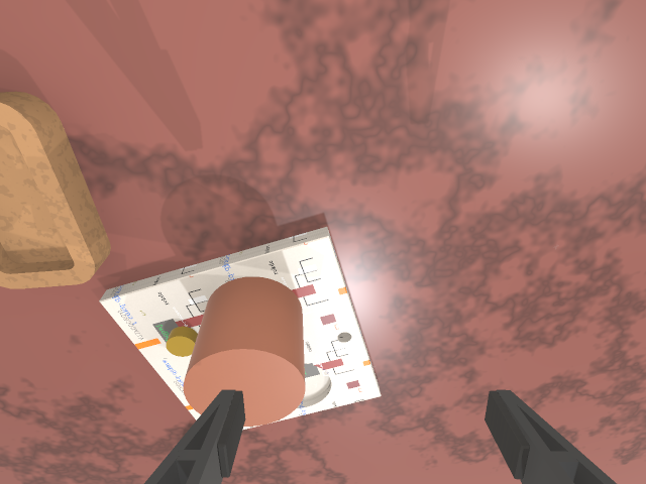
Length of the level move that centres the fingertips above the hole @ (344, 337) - 0.041 m
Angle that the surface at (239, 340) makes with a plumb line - 0 deg
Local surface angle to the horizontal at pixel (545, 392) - 0 deg
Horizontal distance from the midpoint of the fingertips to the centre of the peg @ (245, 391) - 0.049 m
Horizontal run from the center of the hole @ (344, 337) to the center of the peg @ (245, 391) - 0.051 m
